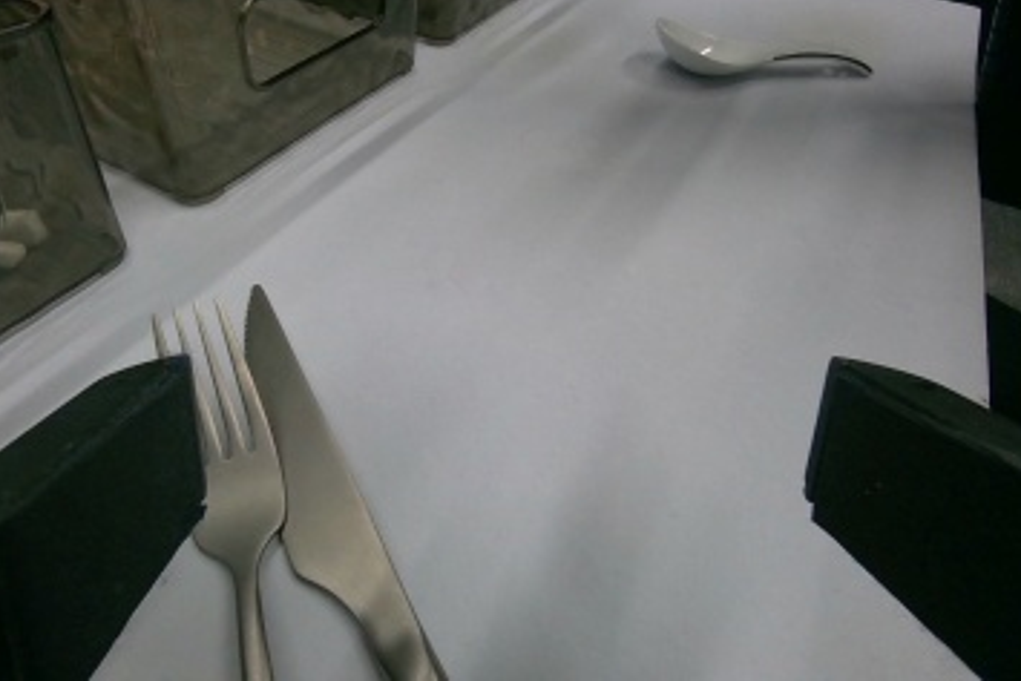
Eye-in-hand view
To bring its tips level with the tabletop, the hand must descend 5.7 centimetres.
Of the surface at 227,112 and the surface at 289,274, the surface at 227,112 is higher.
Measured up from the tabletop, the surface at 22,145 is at 5.0 centimetres.
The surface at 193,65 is 5.0 centimetres above the tabletop.
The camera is 14.4 centimetres above the tabletop.
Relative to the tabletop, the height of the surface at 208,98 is 3.7 centimetres.
